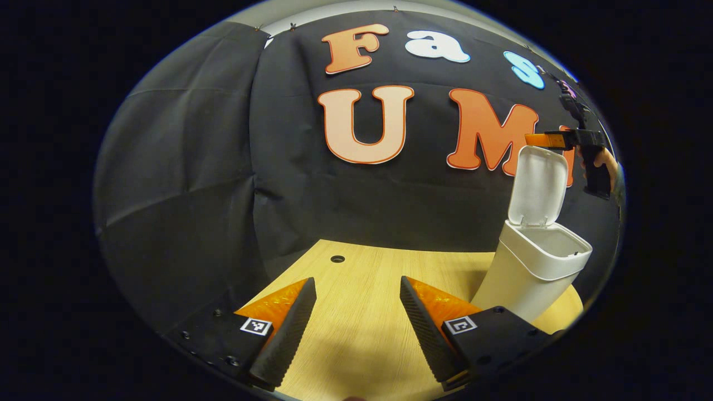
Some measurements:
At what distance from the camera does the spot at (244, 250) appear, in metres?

0.545 metres.

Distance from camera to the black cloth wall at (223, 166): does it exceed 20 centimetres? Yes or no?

Yes.

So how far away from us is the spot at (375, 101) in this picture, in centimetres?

45.8 centimetres.

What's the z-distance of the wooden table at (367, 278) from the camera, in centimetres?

54.4 centimetres.

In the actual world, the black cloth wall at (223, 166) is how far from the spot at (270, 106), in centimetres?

28.7 centimetres.

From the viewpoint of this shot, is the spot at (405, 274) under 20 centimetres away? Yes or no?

No.

